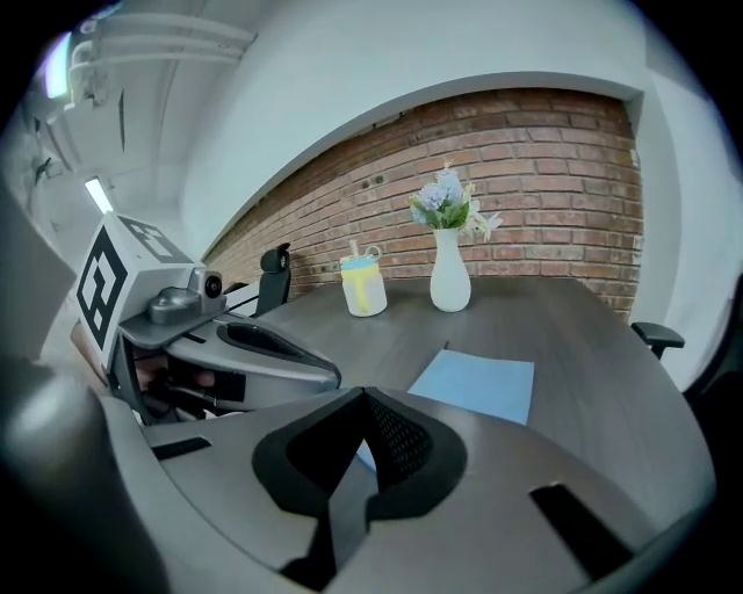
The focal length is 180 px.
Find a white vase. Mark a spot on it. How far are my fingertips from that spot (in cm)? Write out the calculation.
Where the fingertips would meet: pixel (355, 383), depth ≈ 10.7 cm
White vase: pixel (449, 279), depth ≈ 39.6 cm
Ahead = object depth − fingertip depth = 39.6 − 10.7 = 28.9 cm
Right of the fingertips ≈ 20.6 cm
Down from the fingertips ≈ -10.5 cm
Total distance = √(ahead² + right² + down²) = √(28.9² + 20.6² + (-10.5)²) = 37.0 cm
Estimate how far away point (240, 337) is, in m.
0.119
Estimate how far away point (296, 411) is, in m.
0.071
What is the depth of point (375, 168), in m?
0.652
